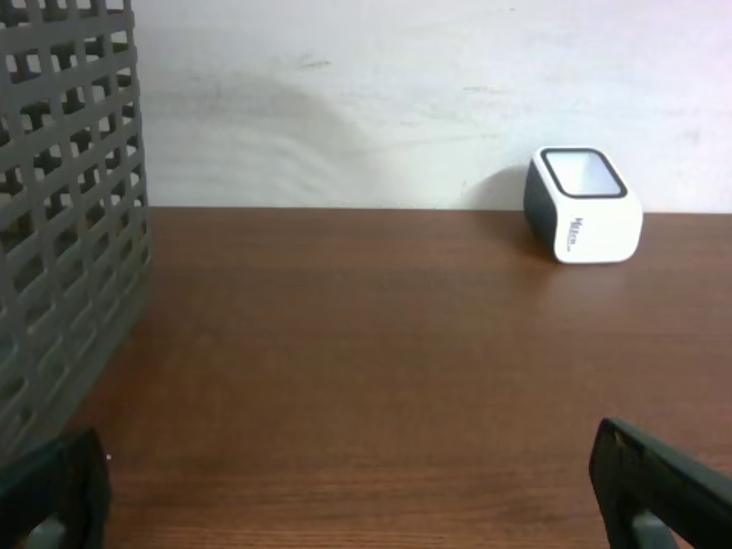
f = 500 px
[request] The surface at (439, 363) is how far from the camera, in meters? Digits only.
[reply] 0.379
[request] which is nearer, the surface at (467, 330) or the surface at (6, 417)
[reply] surface at (6, 417)
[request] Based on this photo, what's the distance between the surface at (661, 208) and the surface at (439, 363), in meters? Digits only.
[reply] 0.449
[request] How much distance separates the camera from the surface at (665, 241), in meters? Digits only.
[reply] 0.570
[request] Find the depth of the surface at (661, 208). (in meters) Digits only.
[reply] 0.646
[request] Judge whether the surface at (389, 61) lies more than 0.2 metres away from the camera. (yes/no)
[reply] Yes.
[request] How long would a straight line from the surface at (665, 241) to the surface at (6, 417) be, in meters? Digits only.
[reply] 0.626
